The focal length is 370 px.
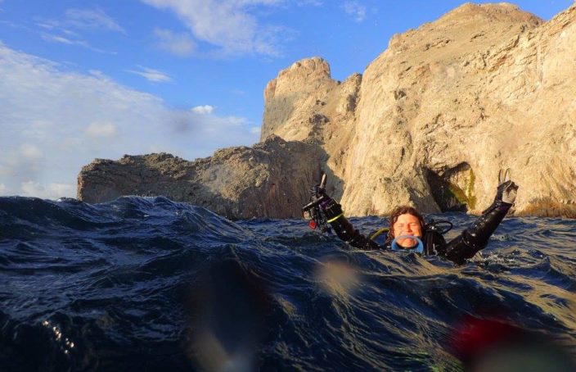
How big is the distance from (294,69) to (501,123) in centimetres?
4069

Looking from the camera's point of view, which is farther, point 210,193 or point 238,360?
point 210,193

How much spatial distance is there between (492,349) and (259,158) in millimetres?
28942

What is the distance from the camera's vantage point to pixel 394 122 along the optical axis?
26.8 m

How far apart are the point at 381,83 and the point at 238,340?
3208 centimetres

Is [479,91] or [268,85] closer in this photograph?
[479,91]

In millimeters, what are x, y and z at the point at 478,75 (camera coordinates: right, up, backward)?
(12455, 7205, -24266)

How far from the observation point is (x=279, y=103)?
57375 millimetres

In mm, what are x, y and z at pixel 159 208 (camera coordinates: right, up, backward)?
(-2631, -459, -7566)

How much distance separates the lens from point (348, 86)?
43688 mm

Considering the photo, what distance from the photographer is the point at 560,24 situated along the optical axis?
19312 mm

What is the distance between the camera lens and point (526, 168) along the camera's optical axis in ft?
59.9

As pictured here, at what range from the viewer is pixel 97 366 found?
181cm

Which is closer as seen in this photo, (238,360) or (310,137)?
(238,360)

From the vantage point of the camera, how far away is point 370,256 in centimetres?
466

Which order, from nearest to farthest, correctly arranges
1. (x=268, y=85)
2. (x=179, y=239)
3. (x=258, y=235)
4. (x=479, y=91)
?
(x=179, y=239)
(x=258, y=235)
(x=479, y=91)
(x=268, y=85)

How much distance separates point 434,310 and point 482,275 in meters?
1.66

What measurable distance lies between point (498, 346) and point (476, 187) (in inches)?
844

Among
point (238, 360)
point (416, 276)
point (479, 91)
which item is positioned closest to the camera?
point (238, 360)

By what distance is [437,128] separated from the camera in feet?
80.2

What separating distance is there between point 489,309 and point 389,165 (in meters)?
22.4

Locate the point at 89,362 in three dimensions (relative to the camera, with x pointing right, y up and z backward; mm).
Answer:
(-983, -873, -1836)

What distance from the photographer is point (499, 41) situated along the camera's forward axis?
25203 mm
